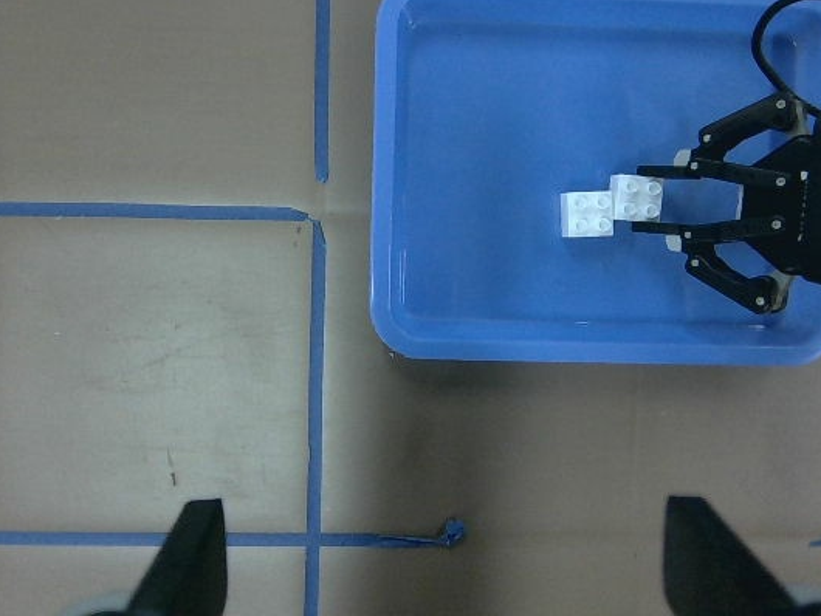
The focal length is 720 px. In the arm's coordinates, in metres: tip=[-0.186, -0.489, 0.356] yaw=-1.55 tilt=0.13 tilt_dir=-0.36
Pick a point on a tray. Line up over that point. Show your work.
Tray: at (524, 88)
Where the gripper would land: (391, 336)
Gap right in the picture ~ 0.101 m
Gap up in the picture ~ 0.176 m
Picture right, in the arm's axes = (cos(yaw), sin(yaw)) = (cos(-1.55), sin(-1.55)) = (0.021, -1.000)
Picture up, in the arm's axes = (-sin(yaw), cos(yaw)) = (1.000, 0.021)
Move = gap right * picture right + gap up * picture up = 0.101 * (0.021, -1.000) + 0.176 * (1.000, 0.021) = (0.178, -0.097) m
Target = tip + move = (-0.186, -0.489) + (0.178, -0.097) = (-0.008, -0.586) m
Distance to move = sqrt(0.178**2 + (-0.097)**2) = 0.203 m
Already lined up (within 0.02 m)? 0.203 >= 0.02, so no
